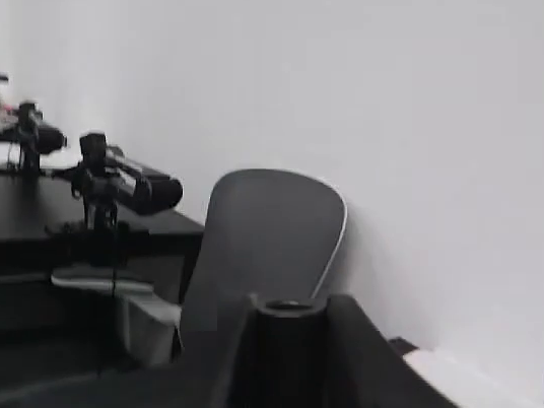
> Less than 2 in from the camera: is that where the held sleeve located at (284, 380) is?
No
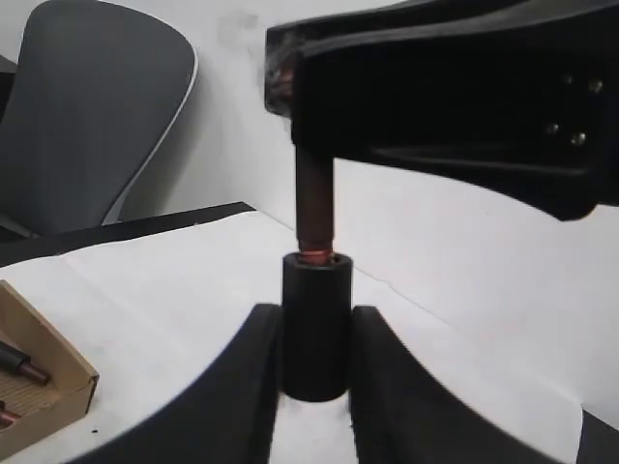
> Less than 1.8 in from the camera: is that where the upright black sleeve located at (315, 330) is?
No
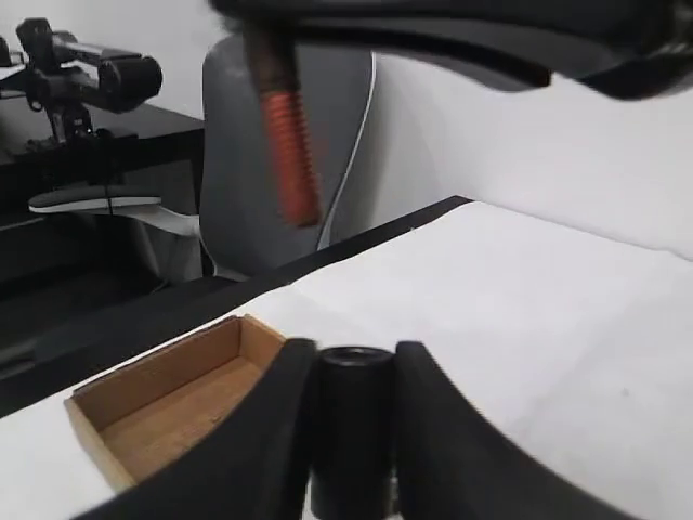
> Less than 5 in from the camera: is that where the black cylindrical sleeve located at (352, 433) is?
Yes
